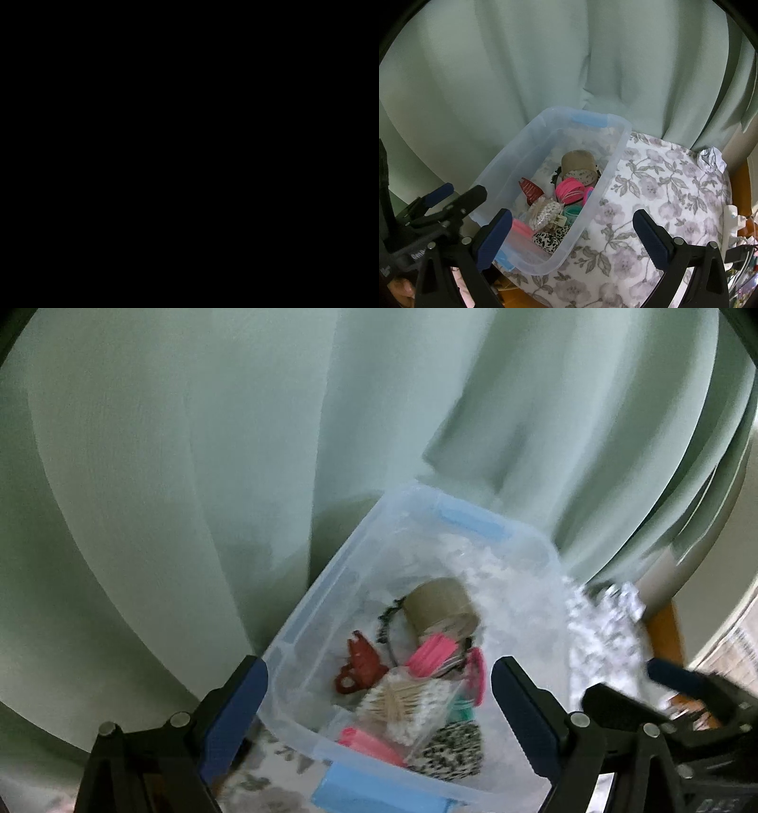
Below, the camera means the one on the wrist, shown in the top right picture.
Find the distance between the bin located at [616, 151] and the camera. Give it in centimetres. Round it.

21 centimetres

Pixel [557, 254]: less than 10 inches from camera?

yep

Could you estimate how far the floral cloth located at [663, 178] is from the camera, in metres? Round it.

0.34 metres

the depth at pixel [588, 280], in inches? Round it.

9 inches

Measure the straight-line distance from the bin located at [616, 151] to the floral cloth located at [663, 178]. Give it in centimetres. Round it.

23 centimetres

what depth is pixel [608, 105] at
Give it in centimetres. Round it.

42 centimetres

